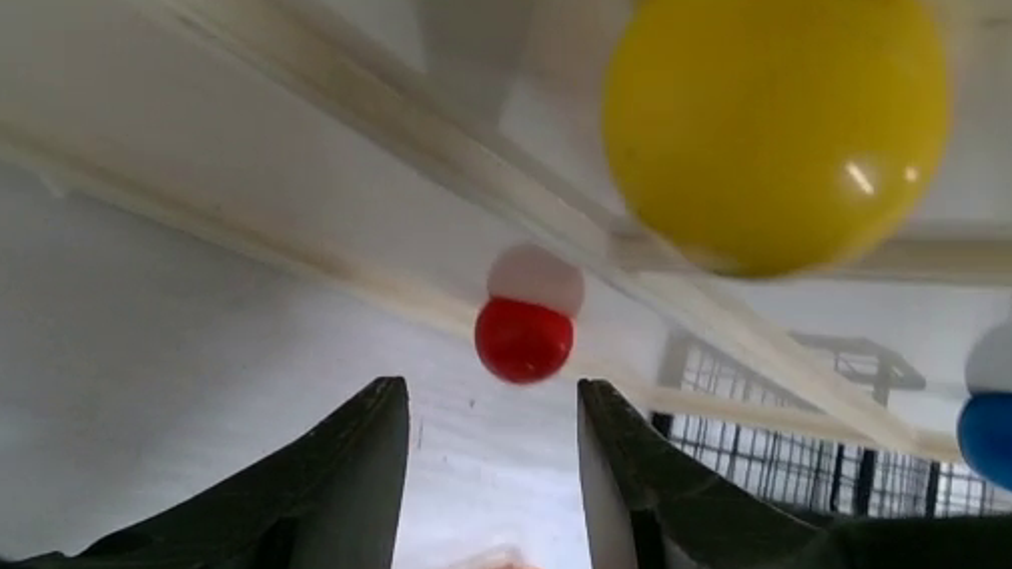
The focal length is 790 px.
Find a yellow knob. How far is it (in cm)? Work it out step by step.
Position in the image: (774, 109)
Endpoints: (604, 110), (948, 110)
Span in pixels = 948 - 604 = 344 px
Physical span ~ 1.9 cm
Distance = focal length * physical span / span in pixels = 790 * 1.9 / 344 = 4.4 cm
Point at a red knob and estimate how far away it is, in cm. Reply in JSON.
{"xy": [528, 339], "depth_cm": 14.3}
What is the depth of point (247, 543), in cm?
7.1
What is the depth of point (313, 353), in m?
0.163
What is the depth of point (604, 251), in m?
0.093
